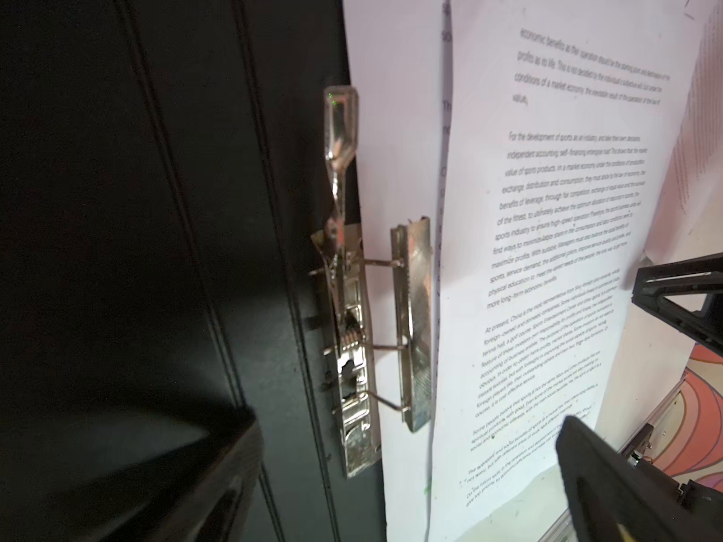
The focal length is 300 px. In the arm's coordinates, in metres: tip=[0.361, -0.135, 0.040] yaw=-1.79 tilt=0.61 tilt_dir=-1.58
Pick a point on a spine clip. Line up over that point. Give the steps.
Spine clip: at (358, 329)
Spot straight below the gripper: (364, 394)
Offset right in the image ≈ -0.002 m
Offset up in the image ≈ 0.028 m
Image right, in the arm's axes = (cos(yaw), sin(yaw)) = (cos(-1.79), sin(-1.79)) = (-0.217, -0.976)
Image up, in the arm's axes = (-sin(yaw), cos(yaw)) = (0.976, -0.217)
Move = offset right × image right + offset up × image up = -0.002 × (-0.217, -0.976) + 0.028 × (0.976, -0.217) = (0.028, -0.004) m
New position = tip + move = (0.361, -0.135) + (0.028, -0.004) = (0.389, -0.139) m
Distance to move = √(0.028² + (-0.004)²) = 0.028 m
Lined up before moving (within 0.02 m)? 0.028 ≥ 0.02, so no
